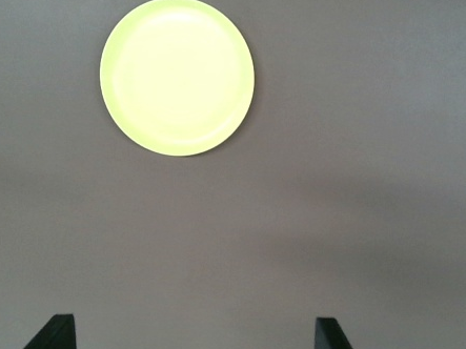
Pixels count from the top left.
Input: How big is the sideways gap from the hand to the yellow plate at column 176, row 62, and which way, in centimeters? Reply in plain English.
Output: The left-right offset of the yellow plate at column 176, row 62 with respect to the end effector is 4.6 centimeters to the left.
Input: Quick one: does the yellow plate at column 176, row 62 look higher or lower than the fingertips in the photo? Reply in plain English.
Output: The yellow plate at column 176, row 62 is higher in the photo.
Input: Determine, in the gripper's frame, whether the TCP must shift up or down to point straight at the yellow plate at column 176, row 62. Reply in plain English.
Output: For pointing at the yellow plate at column 176, row 62, the required vertical shift in the gripper frame is up.
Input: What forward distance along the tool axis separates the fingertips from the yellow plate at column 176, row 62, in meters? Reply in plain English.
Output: The remaining forward travel before the fingers are even with the yellow plate at column 176, row 62 is 0.344 meters.
